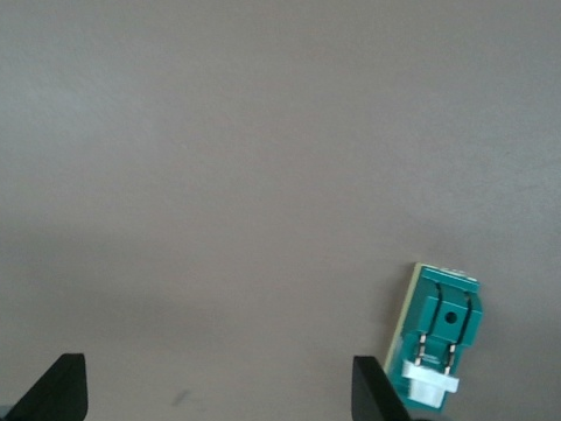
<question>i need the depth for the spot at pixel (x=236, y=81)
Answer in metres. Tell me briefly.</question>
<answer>The depth of the spot at pixel (x=236, y=81) is 0.386 metres.</answer>
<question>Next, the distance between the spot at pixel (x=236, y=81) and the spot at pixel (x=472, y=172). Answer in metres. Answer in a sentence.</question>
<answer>The Euclidean distance from the spot at pixel (x=236, y=81) to the spot at pixel (x=472, y=172) measures 0.211 metres.</answer>
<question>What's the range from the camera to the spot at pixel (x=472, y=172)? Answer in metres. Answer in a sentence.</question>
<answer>Relative to the camera, the spot at pixel (x=472, y=172) sits at a depth of 0.381 metres.</answer>
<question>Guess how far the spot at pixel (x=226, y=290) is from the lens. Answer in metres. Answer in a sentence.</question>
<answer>The range from the camera to the spot at pixel (x=226, y=290) is 0.389 metres.</answer>
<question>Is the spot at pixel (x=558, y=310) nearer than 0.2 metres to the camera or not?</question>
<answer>no</answer>
